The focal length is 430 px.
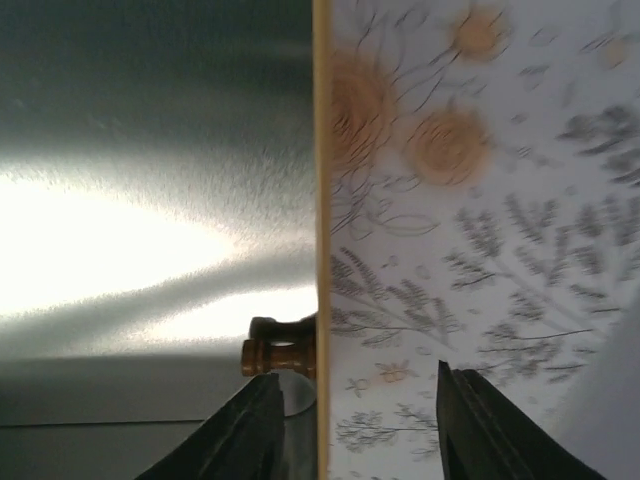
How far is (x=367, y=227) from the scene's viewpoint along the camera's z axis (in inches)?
6.37

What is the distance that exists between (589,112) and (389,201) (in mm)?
79

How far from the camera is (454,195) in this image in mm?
157

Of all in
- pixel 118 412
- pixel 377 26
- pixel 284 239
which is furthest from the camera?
pixel 118 412

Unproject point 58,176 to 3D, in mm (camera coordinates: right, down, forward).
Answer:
(-89, -22, 155)

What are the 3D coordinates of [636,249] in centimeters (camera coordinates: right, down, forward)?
(12.9, 0.4, 16.3)

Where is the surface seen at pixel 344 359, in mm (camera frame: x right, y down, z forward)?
(11, 51, 181)

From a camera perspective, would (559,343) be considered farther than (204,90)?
Yes

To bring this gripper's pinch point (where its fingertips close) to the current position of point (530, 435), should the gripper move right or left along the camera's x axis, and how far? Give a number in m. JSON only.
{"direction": "right", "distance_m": 0.020}

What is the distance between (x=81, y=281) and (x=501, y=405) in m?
0.15

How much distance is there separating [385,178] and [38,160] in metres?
0.12

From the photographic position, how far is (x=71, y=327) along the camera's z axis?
17.5cm

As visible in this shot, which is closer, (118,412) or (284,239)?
(284,239)

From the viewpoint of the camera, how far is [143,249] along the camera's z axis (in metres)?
0.16

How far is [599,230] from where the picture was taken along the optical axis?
0.526 ft

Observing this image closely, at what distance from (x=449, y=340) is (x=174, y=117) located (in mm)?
136

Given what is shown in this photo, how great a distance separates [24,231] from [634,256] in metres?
0.23

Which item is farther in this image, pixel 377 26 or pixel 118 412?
pixel 118 412

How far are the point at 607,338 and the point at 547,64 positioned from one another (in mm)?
120

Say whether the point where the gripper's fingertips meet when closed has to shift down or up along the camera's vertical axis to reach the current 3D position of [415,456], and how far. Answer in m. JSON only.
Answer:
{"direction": "down", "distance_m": 0.068}

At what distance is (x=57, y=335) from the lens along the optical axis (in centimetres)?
17.6

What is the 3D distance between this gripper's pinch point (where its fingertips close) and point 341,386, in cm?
9.6

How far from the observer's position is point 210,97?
0.475ft

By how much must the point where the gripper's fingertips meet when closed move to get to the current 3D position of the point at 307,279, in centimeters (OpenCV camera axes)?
(-1.6, -2.0, 7.2)

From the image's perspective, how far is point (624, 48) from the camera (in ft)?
0.45

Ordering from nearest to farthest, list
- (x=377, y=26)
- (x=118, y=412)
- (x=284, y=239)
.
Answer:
(x=377, y=26)
(x=284, y=239)
(x=118, y=412)

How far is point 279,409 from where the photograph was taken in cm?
9.3
